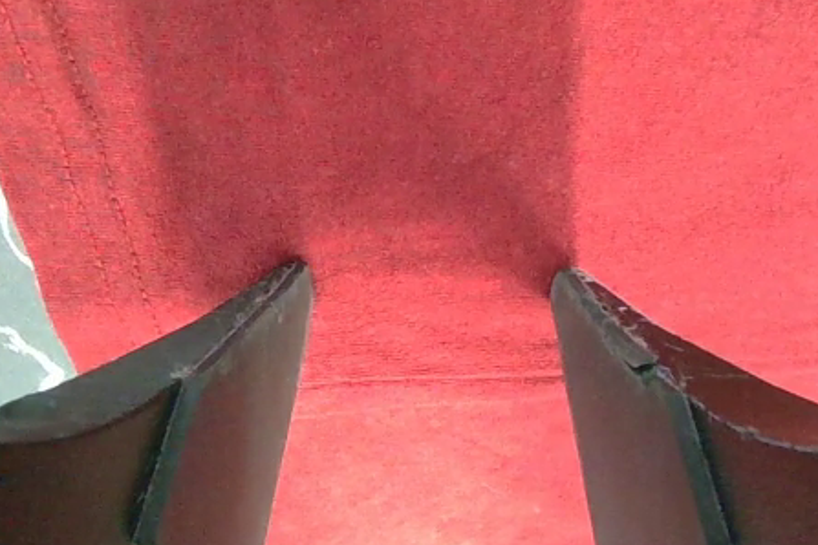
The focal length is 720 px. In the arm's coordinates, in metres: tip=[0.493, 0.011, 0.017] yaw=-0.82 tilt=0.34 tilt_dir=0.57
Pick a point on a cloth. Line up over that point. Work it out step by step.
Cloth: pixel (452, 26)
Where the gripper would land: (427, 277)
Error right in the picture ≈ 0.004 m
Error up in the picture ≈ 0.055 m
Picture right, in the arm's axes = (cos(yaw), sin(yaw)) = (cos(-0.82), sin(-0.82)) = (0.682, -0.731)
Picture up, in the arm's axes = (-sin(yaw), cos(yaw)) = (0.731, 0.682)
Move = error right × picture right + error up × picture up = 0.004 × (0.682, -0.731) + 0.055 × (0.731, 0.682) = (0.043, 0.035) m
Goal = tip + move = (0.493, 0.011) + (0.043, 0.035) = (0.536, 0.046) m
Distance to move = √(0.043² + 0.035²) = 0.055 m
Lined up before moving (within 0.02 m)? 0.055 ≥ 0.02, so no
